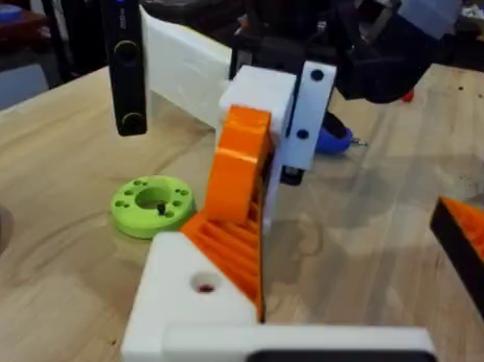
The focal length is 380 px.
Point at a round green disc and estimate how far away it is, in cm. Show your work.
Position in the image: (152, 201)
Edges: (114, 218), (192, 193)
Span in pixels = √((192 − 114)² + (218 − 193)²) = 82 px
Real span ≈ 8.4 cm
Distance from the camera = focal length × real span ÷ span in pixels = 380 × 8.4 ÷ 82 = 38.9 cm
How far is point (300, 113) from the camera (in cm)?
22.9
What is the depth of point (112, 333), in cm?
30.8
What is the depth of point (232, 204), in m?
0.16
